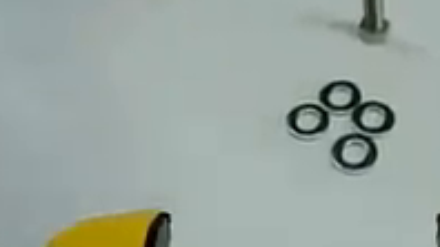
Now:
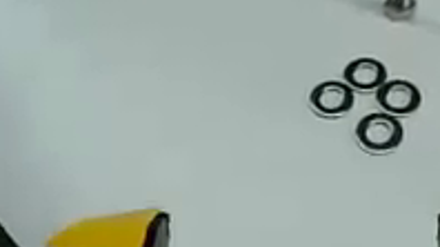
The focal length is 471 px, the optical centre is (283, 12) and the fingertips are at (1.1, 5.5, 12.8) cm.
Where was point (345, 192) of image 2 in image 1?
[327, 211]
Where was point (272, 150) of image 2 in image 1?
[252, 171]
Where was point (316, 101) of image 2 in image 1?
[293, 123]
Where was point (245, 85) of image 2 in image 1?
[224, 109]
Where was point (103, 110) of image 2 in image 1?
[86, 133]
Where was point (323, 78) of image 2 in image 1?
[299, 101]
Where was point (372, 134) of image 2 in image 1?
[347, 154]
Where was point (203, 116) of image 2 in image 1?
[185, 139]
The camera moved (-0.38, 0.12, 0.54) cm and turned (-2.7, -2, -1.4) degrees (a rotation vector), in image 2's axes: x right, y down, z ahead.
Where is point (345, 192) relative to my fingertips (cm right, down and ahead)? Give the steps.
In image 1: (327, 211)
Lens distortion: too large to triangulate
Depth by eye ≈ 17.2 cm
Right of the camera ≈ 2.4 cm
Down from the camera ≈ 7.0 cm
From the fingertips = (right, down, depth) − fingertips = (2.4, 7.0, 17.2) − (1.1, 5.5, 12.8) = (1.3, 1.5, 4.4) cm
Between the fingers? no
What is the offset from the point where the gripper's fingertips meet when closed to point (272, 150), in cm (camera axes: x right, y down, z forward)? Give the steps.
In image 1: (252, 171)
Lens distortion: small
Without the rotation = (252, 171) rotated by (2.7, 2, 1.4) degrees = (265, 146)
Shift in x = 265 − 272 = -7 px, too small to triangulate
Depth by eye ≈ 19.1 cm
Right of the camera ≈ -0.5 cm
Down from the camera ≈ 5.8 cm
From the fingertips = (right, down, depth) − fingertips = (-0.5, 5.8, 19.1) − (1.1, 5.5, 12.8) = (-1.6, 0.3, 6.3) cm
Between the fingers? no
